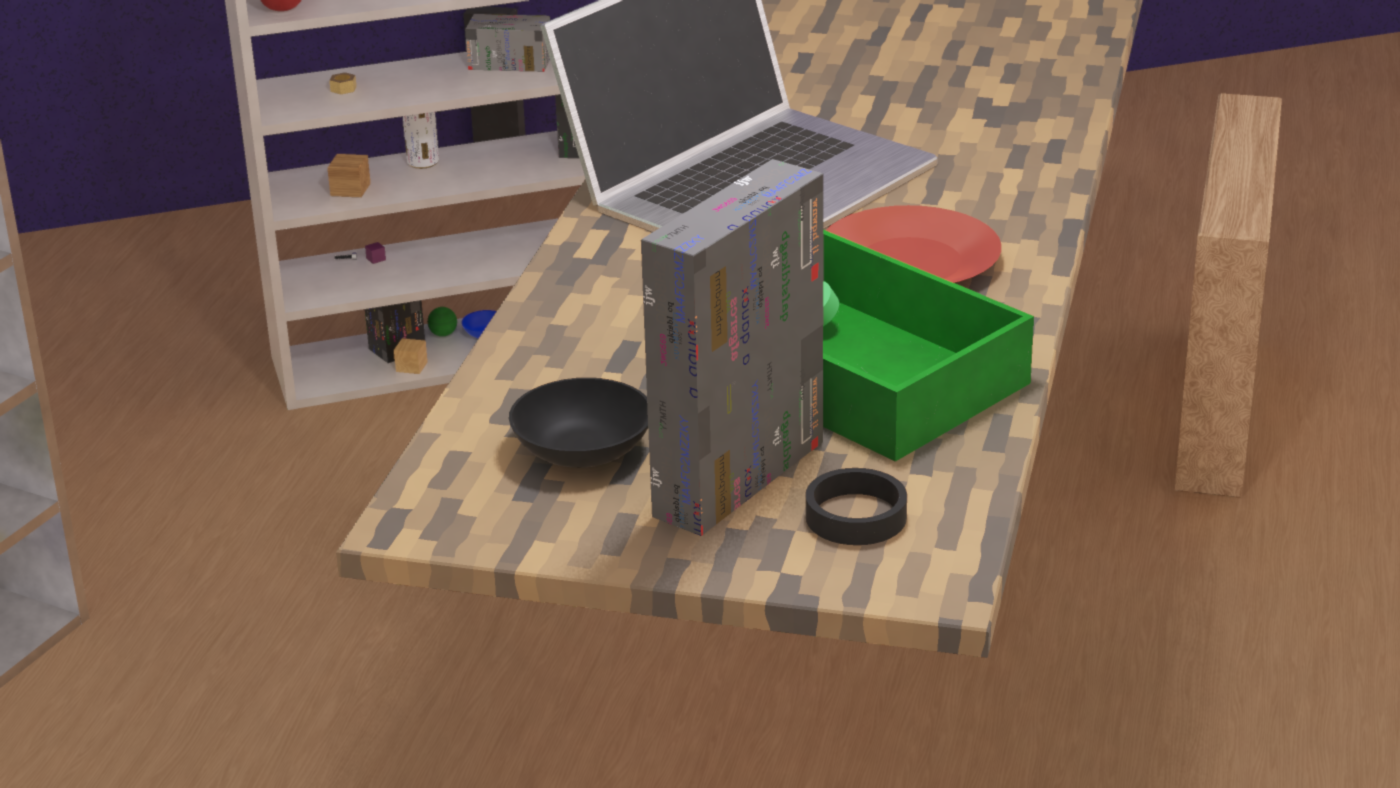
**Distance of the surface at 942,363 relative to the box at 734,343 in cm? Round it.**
My estimate is 25 cm.

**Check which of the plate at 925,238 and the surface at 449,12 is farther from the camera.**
I think the surface at 449,12.

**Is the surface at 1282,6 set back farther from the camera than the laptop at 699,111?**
yes

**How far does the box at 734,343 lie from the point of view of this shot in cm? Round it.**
Roughly 207 cm.

